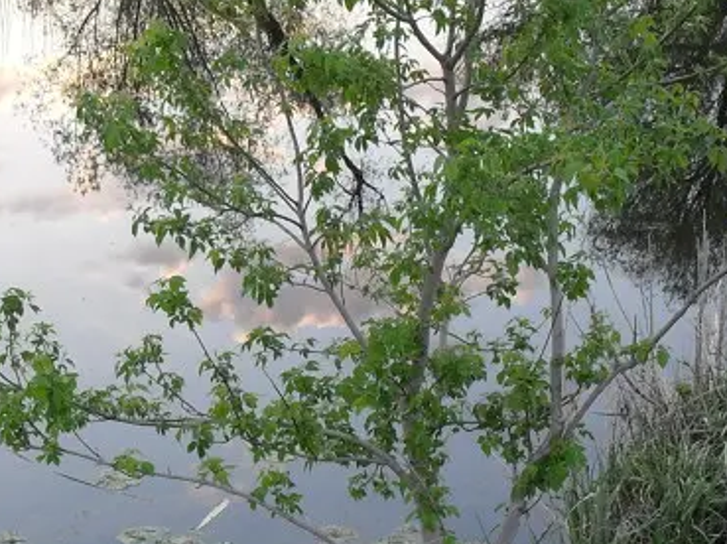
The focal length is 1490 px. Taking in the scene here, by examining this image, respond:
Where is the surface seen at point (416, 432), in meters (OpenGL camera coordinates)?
(0.20, -0.59, -5.45)

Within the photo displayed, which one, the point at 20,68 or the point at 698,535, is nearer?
the point at 698,535

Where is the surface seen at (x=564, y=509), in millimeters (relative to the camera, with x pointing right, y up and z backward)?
(955, -1128, -7036)

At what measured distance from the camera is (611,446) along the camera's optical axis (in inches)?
293

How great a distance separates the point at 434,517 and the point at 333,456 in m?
0.45

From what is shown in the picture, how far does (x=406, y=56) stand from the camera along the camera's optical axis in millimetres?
5860

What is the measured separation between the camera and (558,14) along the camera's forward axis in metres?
5.27

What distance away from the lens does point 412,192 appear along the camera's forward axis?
525 centimetres

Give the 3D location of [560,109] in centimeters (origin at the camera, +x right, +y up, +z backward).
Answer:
(77, 64, -581)

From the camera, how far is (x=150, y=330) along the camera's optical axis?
10667mm

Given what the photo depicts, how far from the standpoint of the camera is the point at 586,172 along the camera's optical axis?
415cm

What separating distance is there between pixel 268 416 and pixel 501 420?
108 centimetres

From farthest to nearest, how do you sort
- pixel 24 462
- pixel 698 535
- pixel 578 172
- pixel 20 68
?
pixel 20 68, pixel 24 462, pixel 698 535, pixel 578 172

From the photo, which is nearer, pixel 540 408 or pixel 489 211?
pixel 489 211

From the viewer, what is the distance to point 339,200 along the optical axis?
32.8ft

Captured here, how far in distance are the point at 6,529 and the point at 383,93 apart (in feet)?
14.3

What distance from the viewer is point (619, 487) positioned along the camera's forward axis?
693 cm

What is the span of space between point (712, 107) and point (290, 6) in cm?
826

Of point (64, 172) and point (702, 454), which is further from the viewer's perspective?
point (64, 172)

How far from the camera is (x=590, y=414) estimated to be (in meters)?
8.61

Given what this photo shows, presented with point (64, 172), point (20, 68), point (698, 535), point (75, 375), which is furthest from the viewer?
point (20, 68)

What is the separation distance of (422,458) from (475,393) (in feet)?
10.3

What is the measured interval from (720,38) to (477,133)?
10.4 m
